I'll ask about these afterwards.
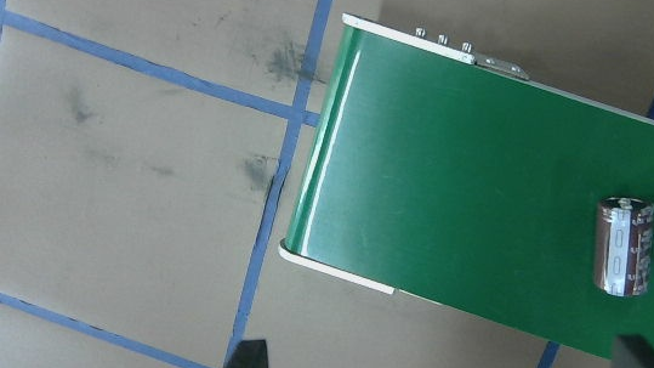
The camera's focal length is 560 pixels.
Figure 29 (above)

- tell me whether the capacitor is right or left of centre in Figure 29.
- Right.
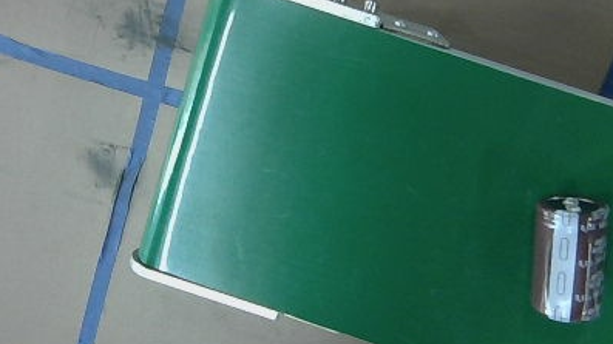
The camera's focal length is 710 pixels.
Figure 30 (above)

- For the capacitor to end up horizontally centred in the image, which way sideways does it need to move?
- Left.
